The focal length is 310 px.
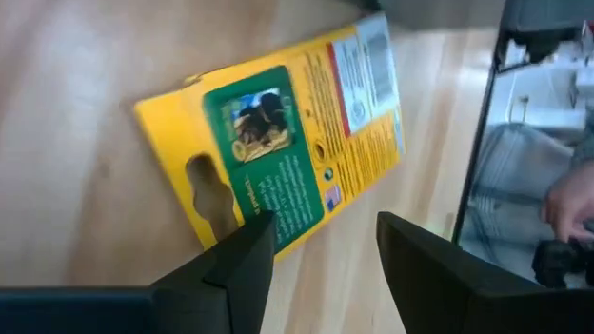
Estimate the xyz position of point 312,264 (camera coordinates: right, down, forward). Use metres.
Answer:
(0.008, 0.048, 0.152)

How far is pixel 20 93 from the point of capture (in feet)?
0.240

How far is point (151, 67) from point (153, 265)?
63 millimetres

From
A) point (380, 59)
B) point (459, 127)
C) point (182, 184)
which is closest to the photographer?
point (182, 184)

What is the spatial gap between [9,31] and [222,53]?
54mm

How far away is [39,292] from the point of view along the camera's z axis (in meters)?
0.035

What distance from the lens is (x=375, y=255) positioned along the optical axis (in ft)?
0.628

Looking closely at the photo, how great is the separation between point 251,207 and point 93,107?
0.057 meters

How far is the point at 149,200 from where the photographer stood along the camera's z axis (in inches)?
3.80

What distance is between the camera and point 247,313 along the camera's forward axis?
0.073m

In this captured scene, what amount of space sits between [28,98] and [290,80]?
7.8 cm

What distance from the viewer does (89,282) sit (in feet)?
0.288

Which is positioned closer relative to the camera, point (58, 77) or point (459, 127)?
point (58, 77)

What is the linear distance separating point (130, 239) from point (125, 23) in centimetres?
6.3

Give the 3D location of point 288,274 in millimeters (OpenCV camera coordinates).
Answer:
(-4, 50, 142)

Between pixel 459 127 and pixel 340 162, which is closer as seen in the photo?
pixel 340 162

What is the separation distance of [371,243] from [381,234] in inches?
3.60

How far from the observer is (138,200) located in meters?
0.094

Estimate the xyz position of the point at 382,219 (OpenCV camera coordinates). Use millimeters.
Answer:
(28, 17, 101)

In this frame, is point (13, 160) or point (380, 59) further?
point (380, 59)

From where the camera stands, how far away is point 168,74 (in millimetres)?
95

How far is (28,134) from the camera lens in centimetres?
7.5

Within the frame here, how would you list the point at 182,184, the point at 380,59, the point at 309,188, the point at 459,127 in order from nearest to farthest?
the point at 182,184, the point at 309,188, the point at 380,59, the point at 459,127
